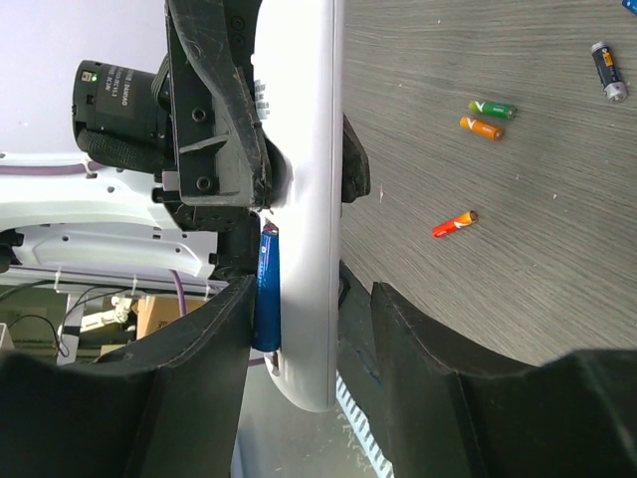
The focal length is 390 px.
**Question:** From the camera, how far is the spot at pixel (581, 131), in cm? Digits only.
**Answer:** 25.6

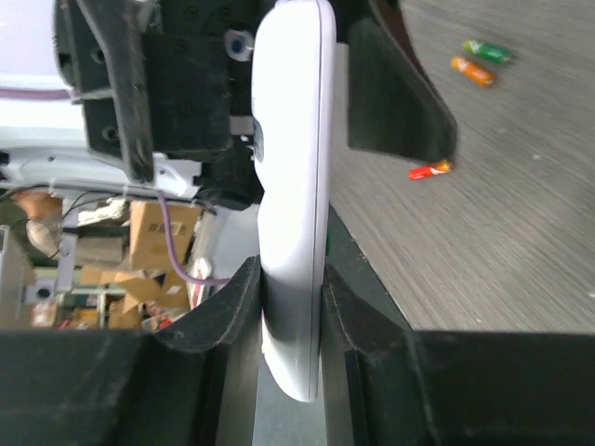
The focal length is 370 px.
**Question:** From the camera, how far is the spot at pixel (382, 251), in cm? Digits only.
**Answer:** 36.7

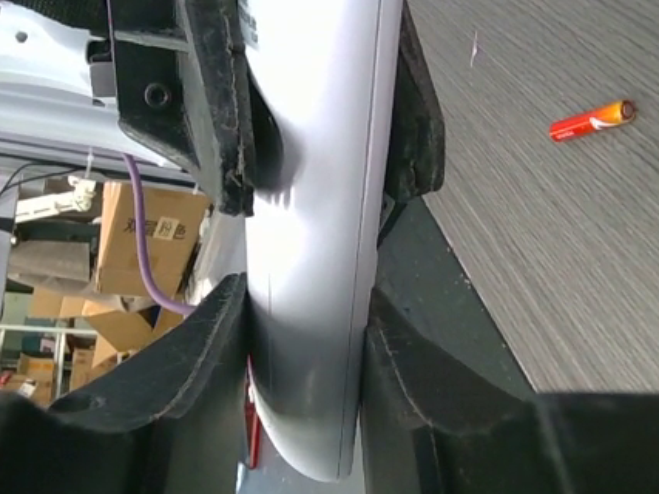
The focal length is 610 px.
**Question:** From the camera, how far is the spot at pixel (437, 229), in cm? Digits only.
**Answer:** 39.9

